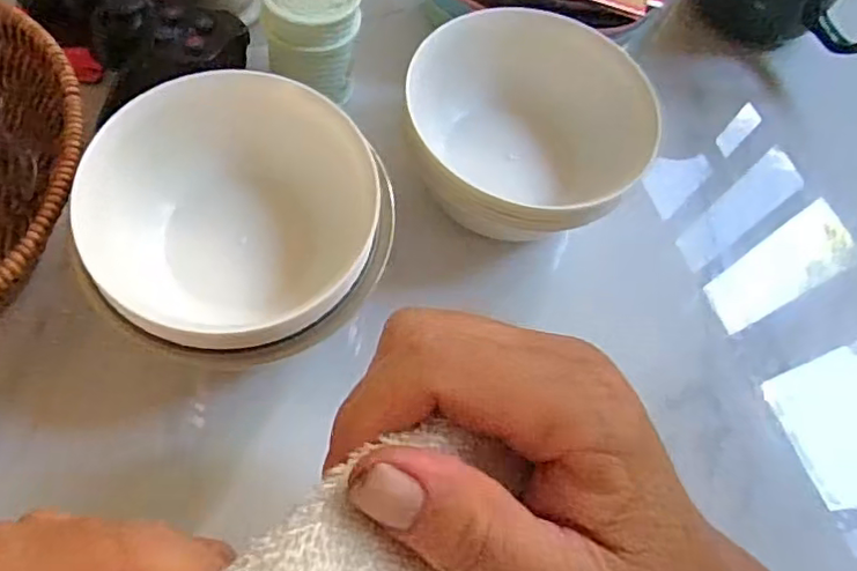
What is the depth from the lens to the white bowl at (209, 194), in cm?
28.1
